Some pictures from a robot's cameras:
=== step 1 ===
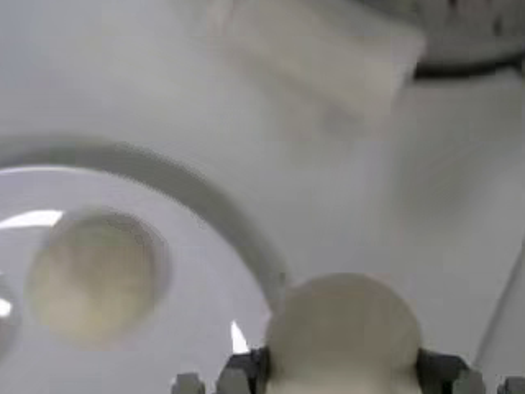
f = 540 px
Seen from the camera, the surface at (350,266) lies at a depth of 45.2 cm.
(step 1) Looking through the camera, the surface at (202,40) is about 43.3 cm away.
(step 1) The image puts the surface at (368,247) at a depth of 45.5 cm.
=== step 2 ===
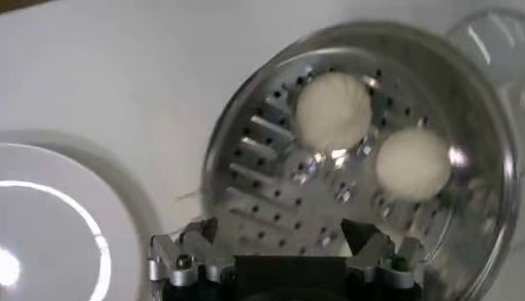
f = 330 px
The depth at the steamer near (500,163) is 31.4 cm.
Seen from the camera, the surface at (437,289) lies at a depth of 31.6 cm.
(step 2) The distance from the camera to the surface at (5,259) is 41.9 cm.
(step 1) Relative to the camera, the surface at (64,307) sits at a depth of 40.0 cm.
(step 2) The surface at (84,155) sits 43.2 cm from the camera.
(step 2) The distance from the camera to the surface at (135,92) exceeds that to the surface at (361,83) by 9.4 cm.
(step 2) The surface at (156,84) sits 44.5 cm from the camera.
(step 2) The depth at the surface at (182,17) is 44.7 cm.
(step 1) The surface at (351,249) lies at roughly 45.2 cm from the camera.
